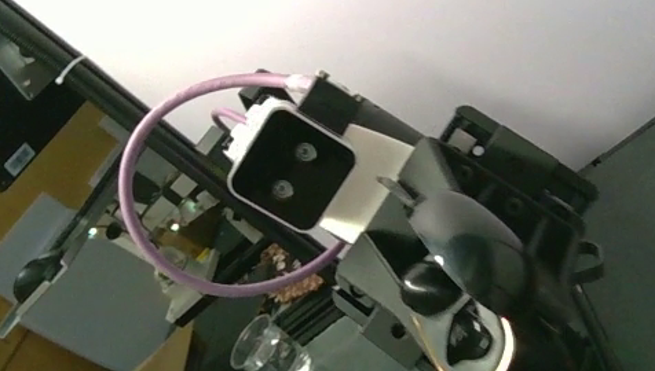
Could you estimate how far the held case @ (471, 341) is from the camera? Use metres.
0.143m
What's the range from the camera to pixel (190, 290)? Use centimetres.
143.2cm
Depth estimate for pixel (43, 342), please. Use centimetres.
347.2cm
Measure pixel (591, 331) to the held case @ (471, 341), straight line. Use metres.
0.469m
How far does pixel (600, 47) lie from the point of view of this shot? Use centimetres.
69.5cm
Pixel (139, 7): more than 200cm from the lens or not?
no
